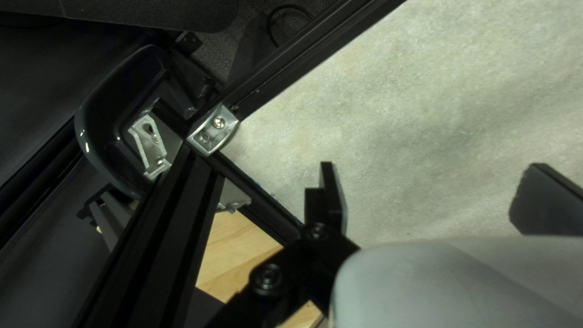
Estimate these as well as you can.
Query: I'd like the distance from the camera to the silver bracket at (213, 128). (Unit: inches)
Result: 8.9 in.
Query: narrower than 2 in, the silver bracket at (213, 128)?
Result: Yep.
Query: Tell me the actual length of the silver bracket at (213, 128). (Unit: inches)
Result: 1.4 in.
